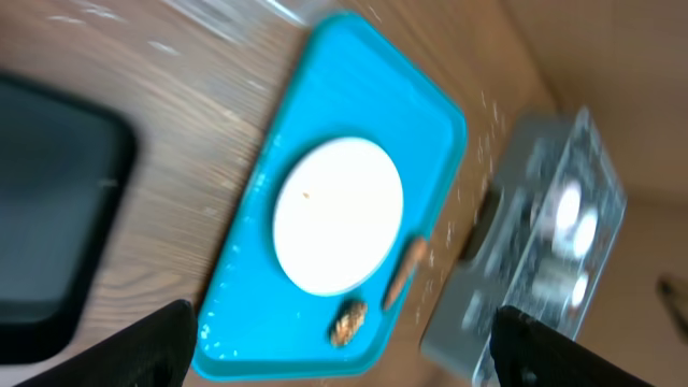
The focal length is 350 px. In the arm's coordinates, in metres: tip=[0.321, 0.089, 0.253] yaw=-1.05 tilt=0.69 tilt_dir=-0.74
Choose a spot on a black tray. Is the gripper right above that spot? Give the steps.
Black tray: at (68, 141)
Where the gripper would land: (152, 168)
Error right in the image: about -0.053 m
Error up in the image: about 0.026 m
Image right, in the arm's axes = (cos(yaw), sin(yaw)) = (cos(-1.05), sin(-1.05)) = (0.498, -0.867)
Image up, in the arm's axes = (-sin(yaw), cos(yaw)) = (0.867, 0.498)
Move = error right * image right + error up * image up = -0.053 * (0.498, -0.867) + 0.026 * (0.867, 0.498) = (-0.004, 0.059) m
Goal = tip + move = (0.321, 0.089) + (-0.004, 0.059) = (0.317, 0.148) m
Length of the move = sqrt((-0.004)^2 + 0.059^2) = 0.059 m
Lined up (within 0.02 m)? 0.059 >= 0.02, so no
